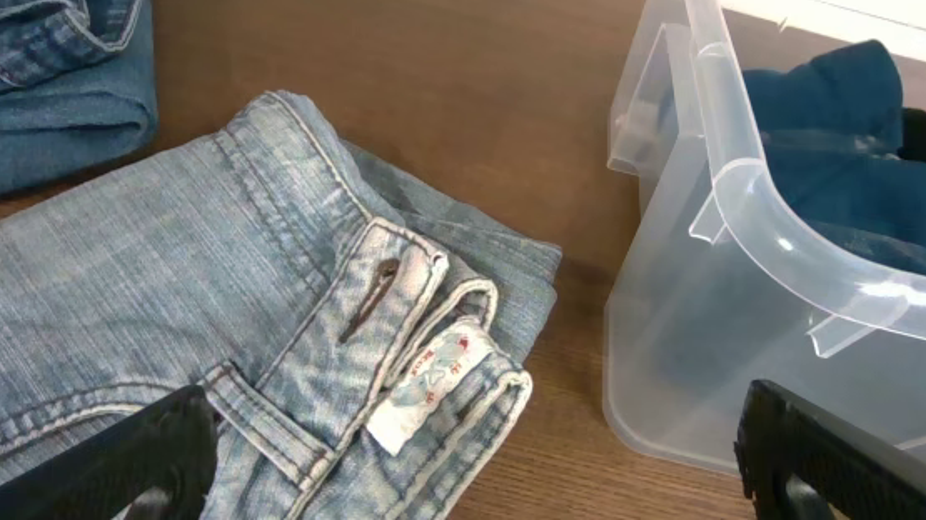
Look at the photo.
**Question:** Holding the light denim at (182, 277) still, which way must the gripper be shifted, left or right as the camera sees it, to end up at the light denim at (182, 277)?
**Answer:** Left.

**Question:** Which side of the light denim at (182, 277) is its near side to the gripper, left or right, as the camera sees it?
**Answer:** Right.

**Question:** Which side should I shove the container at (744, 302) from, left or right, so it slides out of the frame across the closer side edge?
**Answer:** Left.

